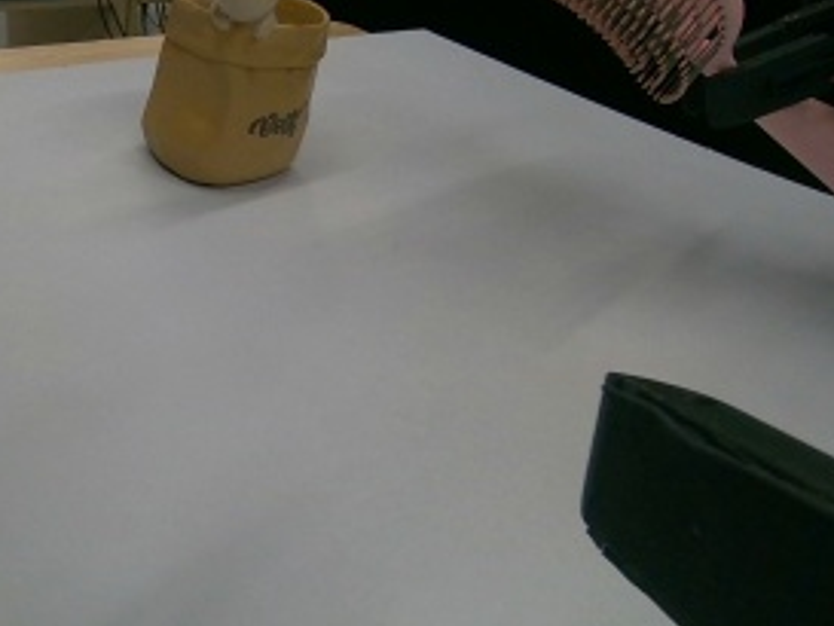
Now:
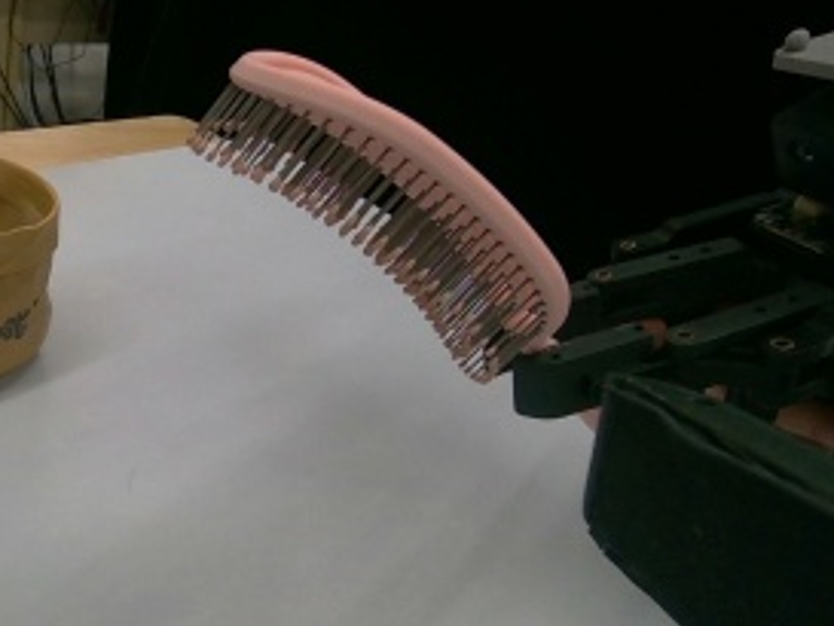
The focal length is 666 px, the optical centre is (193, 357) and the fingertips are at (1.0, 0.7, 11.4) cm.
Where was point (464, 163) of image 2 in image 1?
out of view
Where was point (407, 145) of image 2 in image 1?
out of view
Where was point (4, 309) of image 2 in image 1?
[287, 103]
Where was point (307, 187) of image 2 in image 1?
out of view
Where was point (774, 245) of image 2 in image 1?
out of view
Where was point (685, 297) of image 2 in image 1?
out of view
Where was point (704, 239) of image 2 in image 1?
out of view
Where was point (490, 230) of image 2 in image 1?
out of view
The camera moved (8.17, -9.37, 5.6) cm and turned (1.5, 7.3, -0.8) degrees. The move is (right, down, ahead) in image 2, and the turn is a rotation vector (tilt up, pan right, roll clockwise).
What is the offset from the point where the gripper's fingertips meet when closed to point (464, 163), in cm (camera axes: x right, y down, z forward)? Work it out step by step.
Match in image 1: out of view, so can't triangulate
Depth by eye ≈ 14.7 cm
Right of the camera = (x − centre x) × depth / focal length = (464 − 193) × 14.7 / 666 = 6.0 cm
Down from the camera = (y − centre y) × depth / focal length = (163 − 357) × 14.7 / 666 = -4.3 cm
Offset = (right, down, depth) − fingertips = (6.0, -4.3, 14.7) − (1.0, 0.7, 11.4) = (5.0, -5.0, 3.3) cm
If I closed now, would that point be between the fingertips? no
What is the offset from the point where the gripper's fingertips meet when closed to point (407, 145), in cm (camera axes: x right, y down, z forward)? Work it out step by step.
Match in image 1: out of view, so can't triangulate
Depth by eye ≈ 16.4 cm
Right of the camera = (x − centre x) × depth / focal length = (407 − 193) × 16.4 / 666 = 5.3 cm
Down from the camera = (y − centre y) × depth / focal length = (145 − 357) × 16.4 / 666 = -5.2 cm
Offset = (right, down, depth) − fingertips = (5.3, -5.2, 16.4) − (1.0, 0.7, 11.4) = (4.3, -5.9, 5.0) cm
If I closed now, would that point be between the fingertips? no
